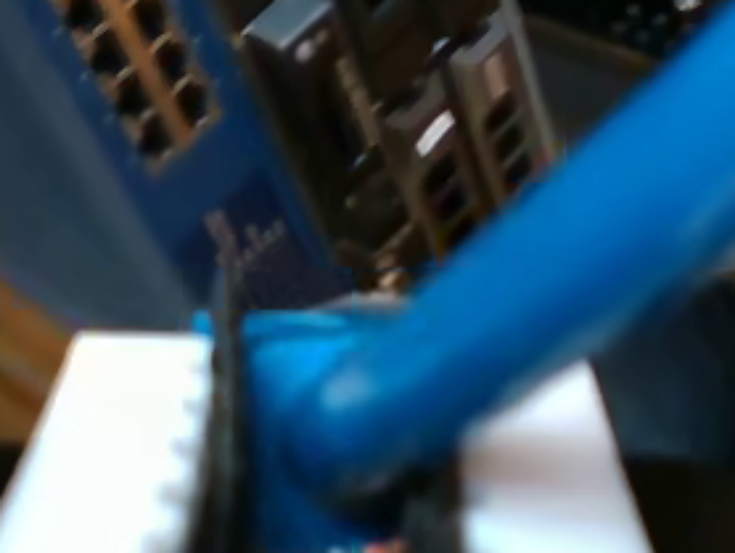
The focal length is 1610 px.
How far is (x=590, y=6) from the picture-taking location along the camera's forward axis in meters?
0.674

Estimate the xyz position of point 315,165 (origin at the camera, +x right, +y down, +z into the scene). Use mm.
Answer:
(-14, -31, 448)

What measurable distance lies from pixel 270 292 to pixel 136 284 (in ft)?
0.124

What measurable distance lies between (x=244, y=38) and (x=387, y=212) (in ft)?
0.271

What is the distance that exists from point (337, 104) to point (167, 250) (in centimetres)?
6.1

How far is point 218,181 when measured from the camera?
42.8 cm

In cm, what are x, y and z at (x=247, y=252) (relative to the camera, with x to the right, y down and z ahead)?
(-3.3, -0.7, 44.5)

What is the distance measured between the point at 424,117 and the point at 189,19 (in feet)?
0.300

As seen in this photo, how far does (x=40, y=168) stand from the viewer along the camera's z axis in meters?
0.443

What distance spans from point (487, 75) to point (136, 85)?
123 mm

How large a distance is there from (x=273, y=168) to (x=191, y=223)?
0.093ft

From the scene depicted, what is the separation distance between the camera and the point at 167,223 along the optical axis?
0.422 meters

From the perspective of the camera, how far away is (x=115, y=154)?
40.3cm

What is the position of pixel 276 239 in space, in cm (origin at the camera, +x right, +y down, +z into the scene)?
(-2.5, -1.0, 45.0)

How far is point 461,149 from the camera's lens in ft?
1.591

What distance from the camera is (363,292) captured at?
0.482 metres

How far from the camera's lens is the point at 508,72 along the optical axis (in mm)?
487

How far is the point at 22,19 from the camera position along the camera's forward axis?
0.372m
